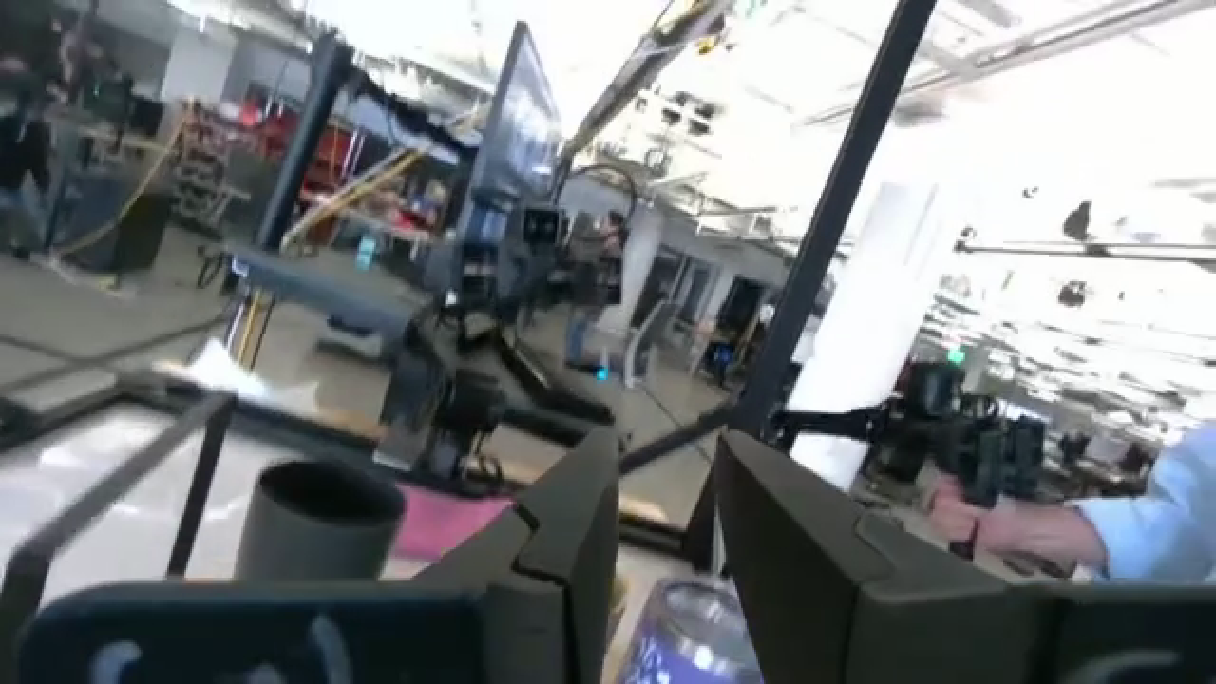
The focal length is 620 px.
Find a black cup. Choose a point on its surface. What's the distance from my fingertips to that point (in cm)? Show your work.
Where the fingertips would meet: at (670, 455), depth ~ 11.0 cm
Black cup: at (301, 523), depth ~ 28.2 cm
Ahead = object depth - fingertip depth = 28.2 - 11.0 = 17.2 cm
Right of the fingertips ~ -15.4 cm
Down from the fingertips ~ 6.2 cm
Distance = sqrt(ahead**2 + right**2 + down**2) = sqrt(17.2**2 + (-15.4)**2 + 6.2**2) = 23.9 cm
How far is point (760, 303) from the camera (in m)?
4.074
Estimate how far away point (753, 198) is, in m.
4.150
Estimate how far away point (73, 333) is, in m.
2.271
